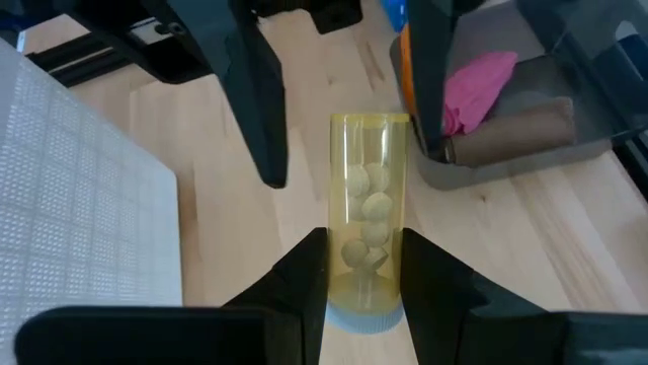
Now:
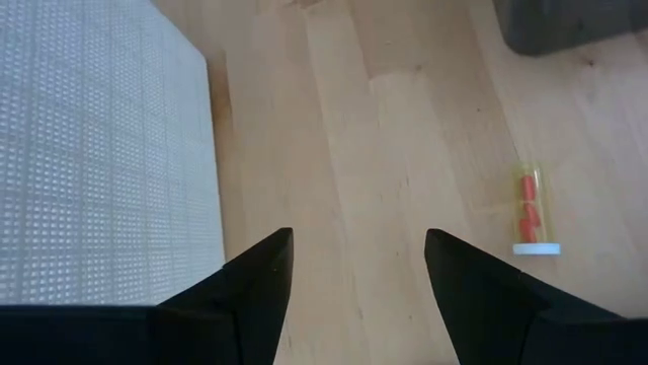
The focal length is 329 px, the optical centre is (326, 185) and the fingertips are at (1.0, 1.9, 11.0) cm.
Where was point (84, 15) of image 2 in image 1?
[77, 170]
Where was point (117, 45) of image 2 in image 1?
[101, 187]
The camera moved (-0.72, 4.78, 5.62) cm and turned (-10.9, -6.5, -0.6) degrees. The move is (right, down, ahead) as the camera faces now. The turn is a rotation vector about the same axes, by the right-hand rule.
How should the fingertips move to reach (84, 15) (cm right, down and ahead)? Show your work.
In image 1: (77, 170)
Lens distortion: small
With the camera's turn undone = (77, 170) rotated by (10.9, 6.5, 0.6) degrees = (126, 107)
Disparity in y = 107 - 15 = 92 px
Pixels from centre = 107 - 185 = -78 px
Depth = (focal length * move down - pixels from centre * move ahead) / disparity = (329 * 4.78 - (-78) * 5.62) / 92 = (1572.62 - (-438.36)) / 92 = 2010.98 / 92 = 21.9 cm
Right of the camera ~ -16.4 cm
Down from the camera ~ -11.5 cm
From the fingertips = (right, down, depth) - fingertips = (-16.4, -11.5, 21.9) - (1.0, 1.9, 11.0) = (-17.4, -13.4, 10.9) cm
Between the fingers? no
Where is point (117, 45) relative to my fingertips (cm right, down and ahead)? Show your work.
In image 1: (101, 187)
Lens distortion: small
With the camera's turn undone = (101, 187) rotated by (10.9, 6.5, 0.6) degrees = (149, 124)
Disparity in y = 124 - 45 = 79 px
Pixels from centre = 124 - 185 = -61 px
Depth = (focal length * move down - pixels from centre * move ahead) / disparity = (329 * 4.78 - (-61) * 5.62) / 79 = (1572.62 - (-342.82)) / 79 = 1915.44 / 79 = 24.2 cm
Right of the camera ~ -15.6 cm
Down from the camera ~ -10.5 cm
From the fingertips = (right, down, depth) - fingertips = (-15.6, -10.5, 24.2) - (1.0, 1.9, 11.0) = (-16.6, -12.4, 13.2) cm
Between the fingers? no
